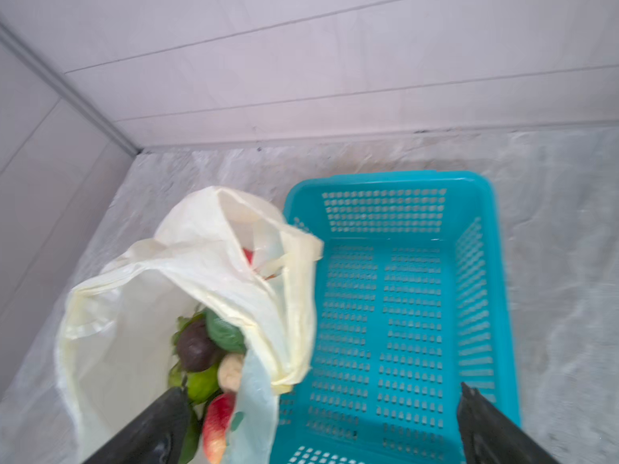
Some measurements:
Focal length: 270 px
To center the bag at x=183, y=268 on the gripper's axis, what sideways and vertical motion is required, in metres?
Left: 0.113m and down: 0.025m
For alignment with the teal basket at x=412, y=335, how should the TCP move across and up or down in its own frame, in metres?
Right: 0.115m and down: 0.179m
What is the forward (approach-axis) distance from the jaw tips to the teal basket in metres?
0.207m
